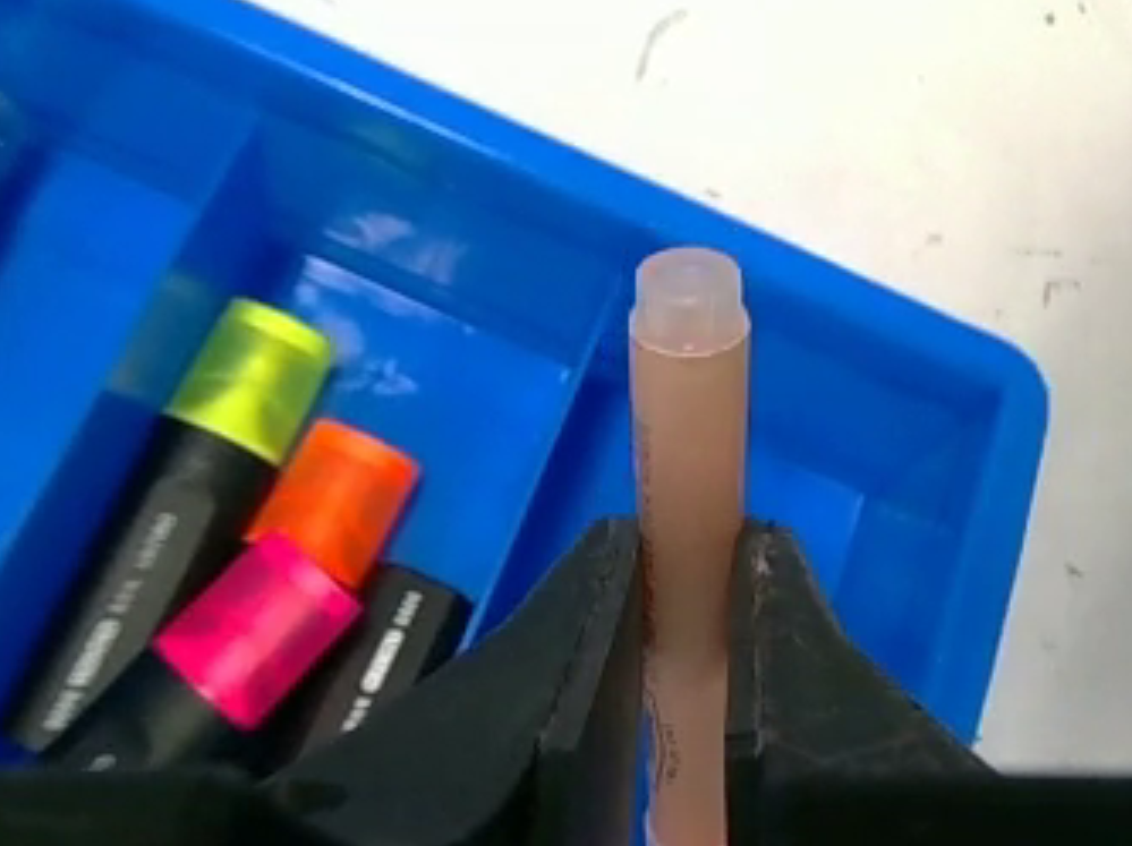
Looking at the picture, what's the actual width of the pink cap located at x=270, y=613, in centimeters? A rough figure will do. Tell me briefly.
The pink cap located at x=270, y=613 is roughly 3 cm across.
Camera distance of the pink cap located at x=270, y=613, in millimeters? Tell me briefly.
The range from the camera to the pink cap located at x=270, y=613 is 262 mm.
